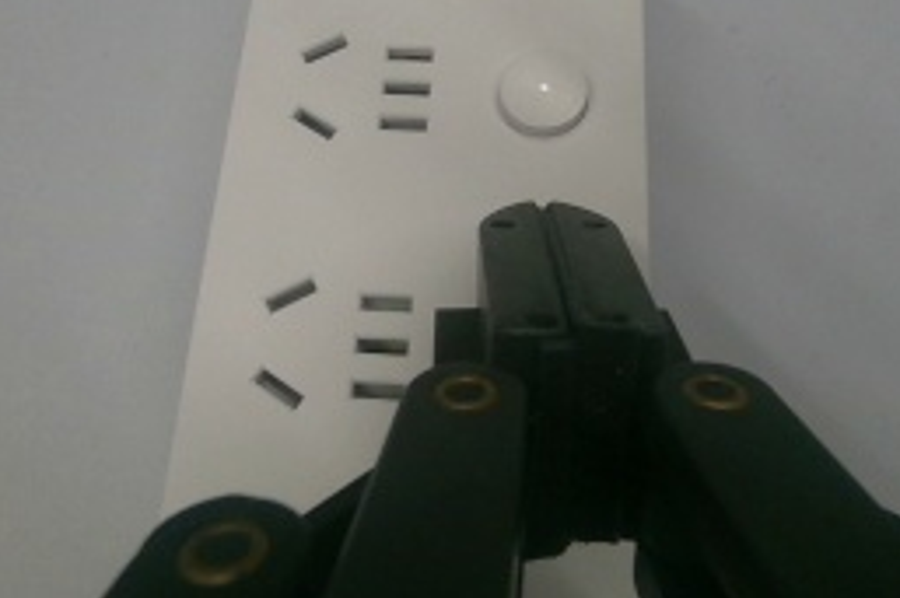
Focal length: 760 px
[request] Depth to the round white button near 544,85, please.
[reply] approximately 0.116 m
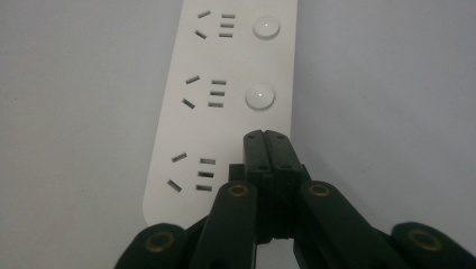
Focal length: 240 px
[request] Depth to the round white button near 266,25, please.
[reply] approximately 0.129 m
